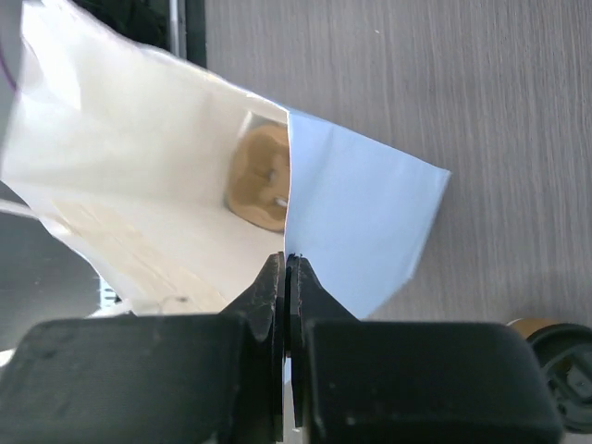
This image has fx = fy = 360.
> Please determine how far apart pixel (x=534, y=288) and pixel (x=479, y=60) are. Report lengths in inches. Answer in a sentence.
The straight-line distance between pixel (x=534, y=288) and pixel (x=479, y=60) is 10.2 inches.
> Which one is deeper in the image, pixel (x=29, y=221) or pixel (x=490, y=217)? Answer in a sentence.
Of pixel (x=490, y=217) and pixel (x=29, y=221), the one with the larger depth is pixel (x=29, y=221).
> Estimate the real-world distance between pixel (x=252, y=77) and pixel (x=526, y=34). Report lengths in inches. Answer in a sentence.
Pixel (x=252, y=77) and pixel (x=526, y=34) are 12.4 inches apart.
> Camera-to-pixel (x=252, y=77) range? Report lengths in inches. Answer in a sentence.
The distance between the lens and pixel (x=252, y=77) is 17.9 inches.
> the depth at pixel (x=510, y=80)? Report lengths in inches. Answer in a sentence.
From the viewpoint of this photo, pixel (x=510, y=80) is 15.6 inches away.
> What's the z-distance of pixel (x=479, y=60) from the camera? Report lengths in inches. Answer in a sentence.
The z-distance from the camera to pixel (x=479, y=60) is 15.8 inches.
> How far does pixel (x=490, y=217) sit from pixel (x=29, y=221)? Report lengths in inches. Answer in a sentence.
distance from pixel (x=29, y=221) to pixel (x=490, y=217) is roughly 24.2 inches
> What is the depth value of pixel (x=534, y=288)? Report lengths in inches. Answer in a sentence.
Looking through the camera, pixel (x=534, y=288) is about 15.3 inches away.
